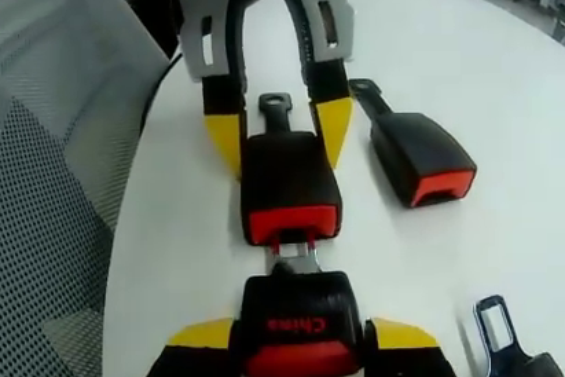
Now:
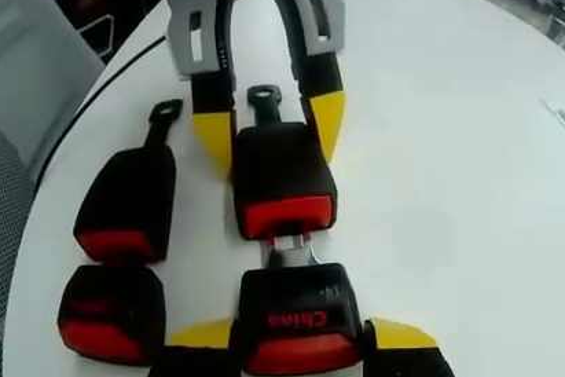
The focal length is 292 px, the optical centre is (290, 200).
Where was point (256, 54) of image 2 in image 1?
hidden
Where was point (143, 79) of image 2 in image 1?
hidden
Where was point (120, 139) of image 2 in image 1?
hidden
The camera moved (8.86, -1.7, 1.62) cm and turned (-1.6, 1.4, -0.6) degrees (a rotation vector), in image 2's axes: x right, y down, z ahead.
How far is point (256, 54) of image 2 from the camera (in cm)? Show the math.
Same point in image 1: hidden, so can't triangulate
Depth ≈ 28.4 cm
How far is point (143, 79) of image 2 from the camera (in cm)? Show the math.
Same point in image 1: hidden, so can't triangulate
Depth ≈ 27.6 cm
